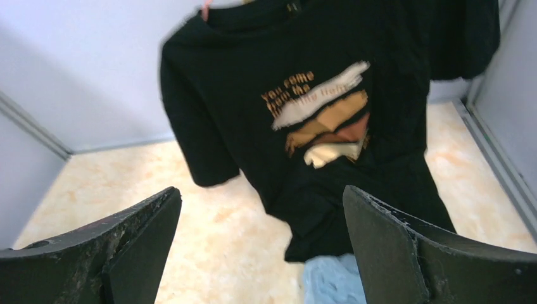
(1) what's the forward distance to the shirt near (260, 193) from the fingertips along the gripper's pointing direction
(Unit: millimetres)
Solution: 208 millimetres or so.
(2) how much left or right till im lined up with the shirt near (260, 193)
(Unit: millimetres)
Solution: Probably 10 millimetres left.
